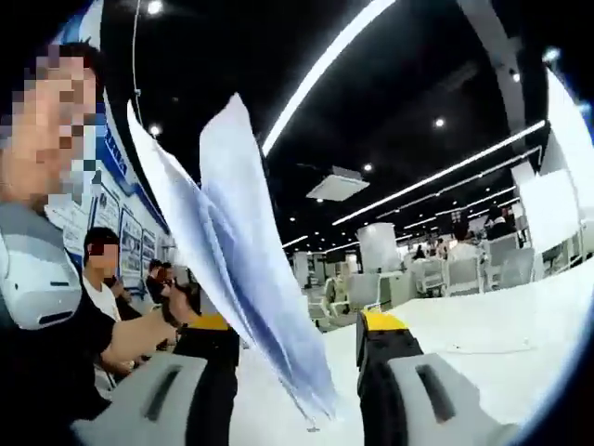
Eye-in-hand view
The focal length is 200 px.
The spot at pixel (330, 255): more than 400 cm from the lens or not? Yes
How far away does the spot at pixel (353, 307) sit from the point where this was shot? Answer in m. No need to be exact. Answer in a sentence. The spot at pixel (353, 307) is at a depth of 2.40 m.
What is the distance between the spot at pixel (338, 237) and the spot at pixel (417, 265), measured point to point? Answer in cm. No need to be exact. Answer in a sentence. The distance of the spot at pixel (338, 237) from the spot at pixel (417, 265) is about 263 cm.
